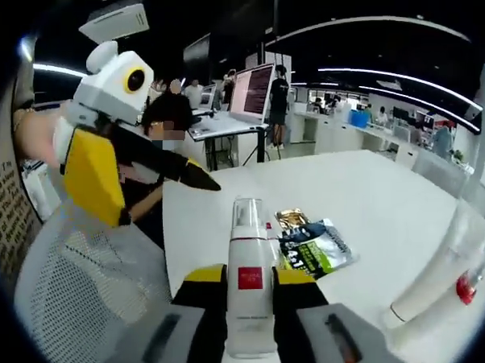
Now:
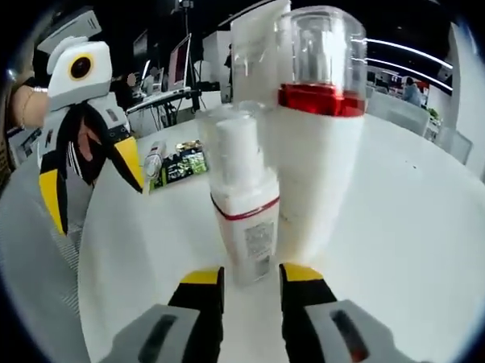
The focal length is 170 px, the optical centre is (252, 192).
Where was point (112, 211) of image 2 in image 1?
hidden
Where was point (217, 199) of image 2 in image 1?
moved
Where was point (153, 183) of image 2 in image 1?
hidden
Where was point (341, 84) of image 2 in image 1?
moved
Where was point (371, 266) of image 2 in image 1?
out of view
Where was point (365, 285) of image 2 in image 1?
out of view
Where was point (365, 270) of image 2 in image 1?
out of view
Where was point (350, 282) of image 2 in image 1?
out of view
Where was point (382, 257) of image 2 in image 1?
out of view
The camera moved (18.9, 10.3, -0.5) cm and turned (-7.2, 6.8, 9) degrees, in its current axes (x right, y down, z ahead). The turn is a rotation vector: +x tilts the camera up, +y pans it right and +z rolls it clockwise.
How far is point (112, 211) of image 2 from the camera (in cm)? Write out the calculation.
Match in image 1: hidden, so can't triangulate
Depth ~ 19.4 cm
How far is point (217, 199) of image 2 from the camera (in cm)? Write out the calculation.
Match in image 1: it moved, so can't triangulate
Depth ~ 6.9 cm
